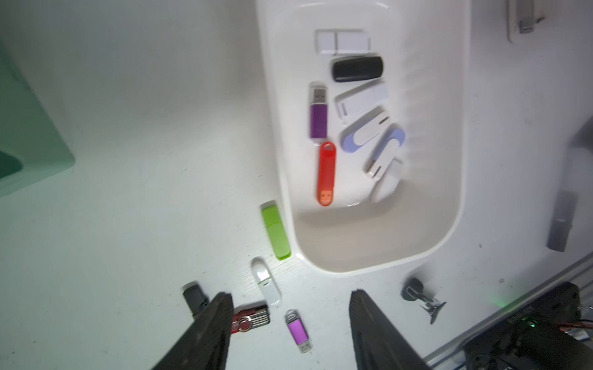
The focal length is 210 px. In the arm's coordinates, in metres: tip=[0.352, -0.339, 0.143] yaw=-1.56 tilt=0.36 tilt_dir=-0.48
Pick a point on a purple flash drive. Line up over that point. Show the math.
Purple flash drive: pixel (318, 89)
Going straight down, the gripper lands at: (273, 214)
Offset right in the image: about 0.046 m
Offset up in the image: about 0.119 m
Image right, in the arm's axes = (cos(yaw), sin(yaw)) = (cos(-1.56), sin(-1.56)) = (0.011, -1.000)
Image up, in the arm's axes = (-sin(yaw), cos(yaw)) = (1.000, 0.011)
Move = offset right * image right + offset up * image up = 0.046 * (0.011, -1.000) + 0.119 * (1.000, 0.011) = (0.120, -0.045) m
Goal = tip + move = (0.352, -0.339) + (0.120, -0.045) = (0.472, -0.384) m
Length of the move = sqrt(0.120^2 + (-0.045)^2) = 0.128 m
Lined up before moving (within 0.02 m)? 0.128 >= 0.02, so no
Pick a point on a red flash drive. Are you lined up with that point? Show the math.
Red flash drive: pixel (328, 148)
Going straight down, the gripper lands at: (273, 214)
Offset right in the image: about 0.059 m
Offset up in the image: about 0.064 m
Image right, in the arm's axes = (cos(yaw), sin(yaw)) = (cos(-1.56), sin(-1.56)) = (0.011, -1.000)
Image up, in the arm's axes = (-sin(yaw), cos(yaw)) = (1.000, 0.011)
Move = offset right * image right + offset up * image up = 0.059 * (0.011, -1.000) + 0.064 * (1.000, 0.011) = (0.065, -0.058) m
Goal = tip + move = (0.352, -0.339) + (0.065, -0.058) = (0.417, -0.397) m
Length of the move = sqrt(0.065^2 + (-0.058)^2) = 0.087 m
Lined up (within 0.02 m)? 0.087 >= 0.02, so no
